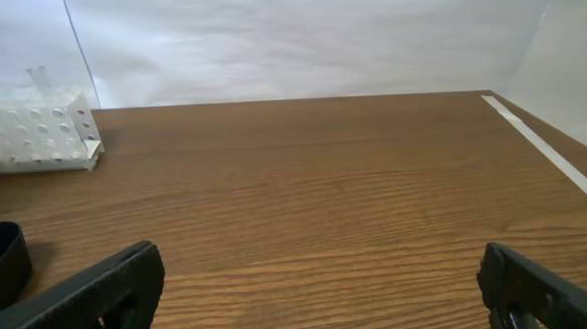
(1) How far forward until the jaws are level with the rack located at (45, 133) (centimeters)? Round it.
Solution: 25 cm
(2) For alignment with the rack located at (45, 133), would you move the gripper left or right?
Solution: left
